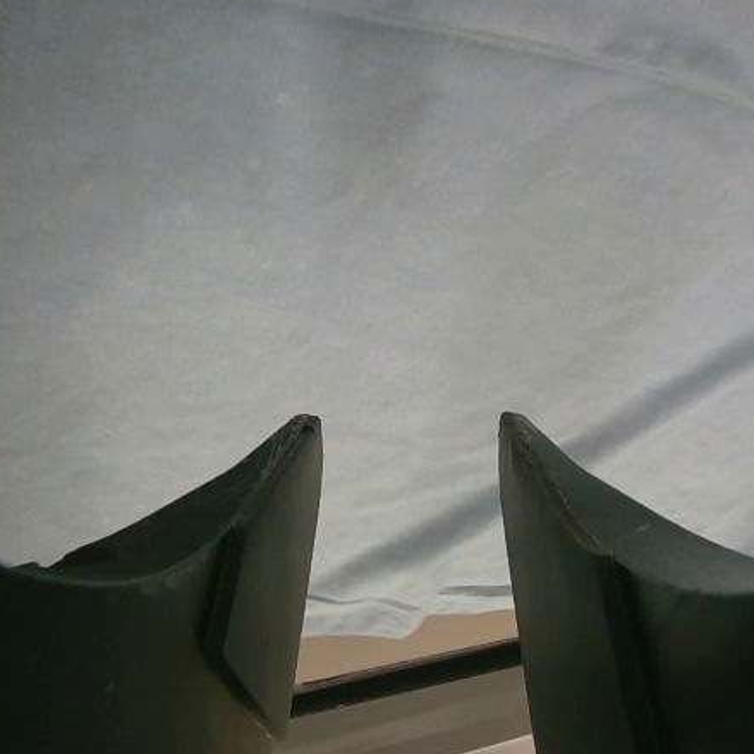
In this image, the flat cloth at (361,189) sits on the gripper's left.
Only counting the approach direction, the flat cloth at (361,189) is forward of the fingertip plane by three inches.
